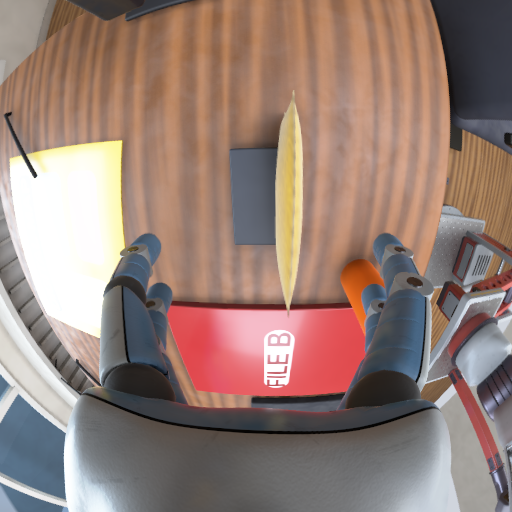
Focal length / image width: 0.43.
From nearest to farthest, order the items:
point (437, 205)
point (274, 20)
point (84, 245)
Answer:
point (274, 20)
point (437, 205)
point (84, 245)

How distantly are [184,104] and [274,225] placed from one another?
22.2cm

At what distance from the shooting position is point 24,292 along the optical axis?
772 millimetres

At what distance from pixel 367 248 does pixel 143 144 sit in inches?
15.48

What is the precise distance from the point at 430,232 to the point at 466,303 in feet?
0.744

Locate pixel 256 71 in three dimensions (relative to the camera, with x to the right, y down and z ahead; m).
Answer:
(0.001, -0.251, 0.227)

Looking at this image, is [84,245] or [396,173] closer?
[396,173]

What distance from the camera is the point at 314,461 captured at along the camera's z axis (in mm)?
20

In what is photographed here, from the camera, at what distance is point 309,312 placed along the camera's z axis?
0.374 m

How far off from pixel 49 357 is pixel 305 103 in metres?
1.774

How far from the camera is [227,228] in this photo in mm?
333

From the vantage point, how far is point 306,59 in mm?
213

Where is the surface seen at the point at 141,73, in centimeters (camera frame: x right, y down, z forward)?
(-17.5, -27.9, 22.4)

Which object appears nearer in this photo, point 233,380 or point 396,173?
point 396,173

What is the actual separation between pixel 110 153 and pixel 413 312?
407 mm

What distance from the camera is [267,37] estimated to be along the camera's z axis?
0.655 feet

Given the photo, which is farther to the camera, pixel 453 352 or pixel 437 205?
pixel 453 352

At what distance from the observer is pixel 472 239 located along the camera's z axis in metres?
0.705

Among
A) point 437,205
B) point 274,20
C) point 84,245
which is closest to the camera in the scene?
point 274,20

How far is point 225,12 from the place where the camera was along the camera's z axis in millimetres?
178

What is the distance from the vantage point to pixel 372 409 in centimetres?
3.0

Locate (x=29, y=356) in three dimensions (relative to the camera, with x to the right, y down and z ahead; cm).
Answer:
(-144.2, 64.0, 76.1)

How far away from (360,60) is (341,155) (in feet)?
0.521
